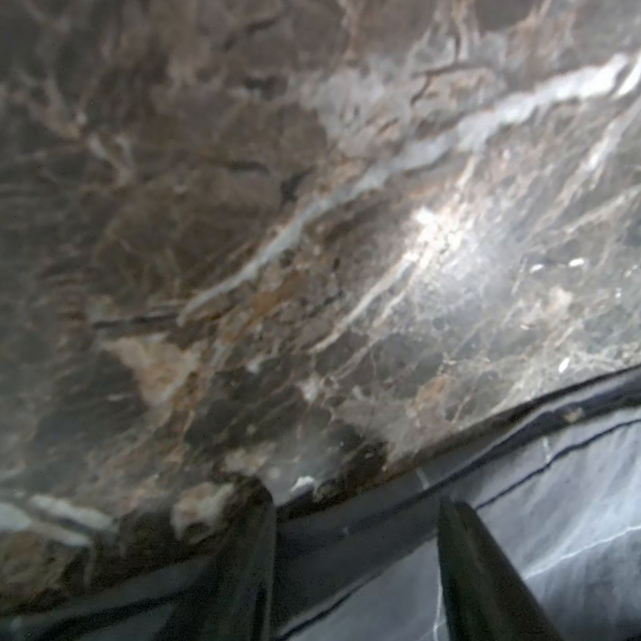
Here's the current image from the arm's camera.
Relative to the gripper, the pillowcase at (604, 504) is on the right.
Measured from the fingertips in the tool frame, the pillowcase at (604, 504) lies 0.081 m right, 0.032 m down and 0.028 m forward.
